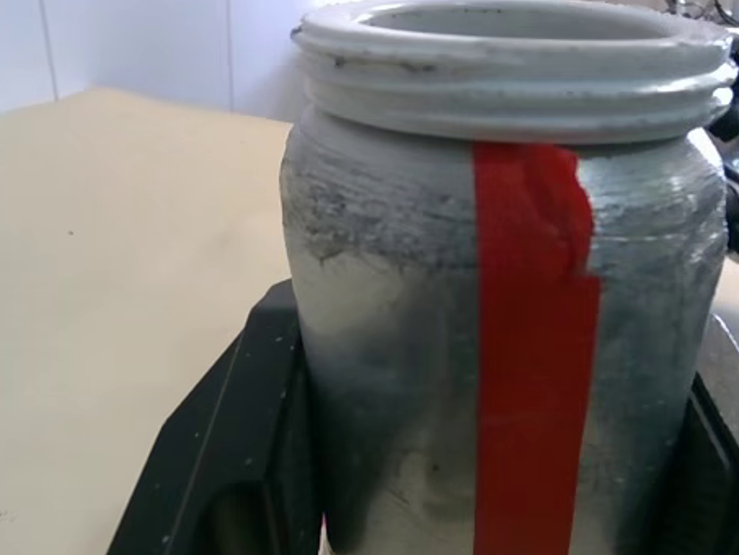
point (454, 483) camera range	6.4 cm
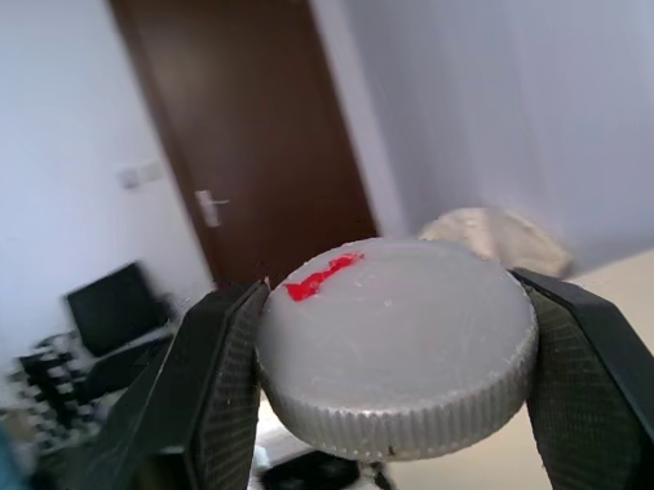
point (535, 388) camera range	8.7 cm
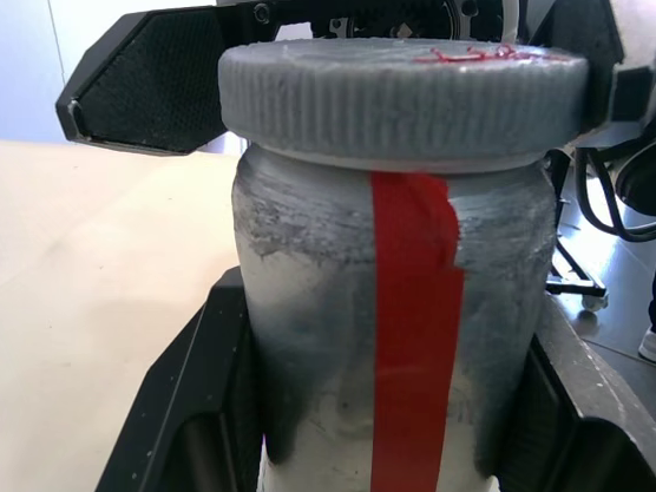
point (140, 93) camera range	7.7 cm
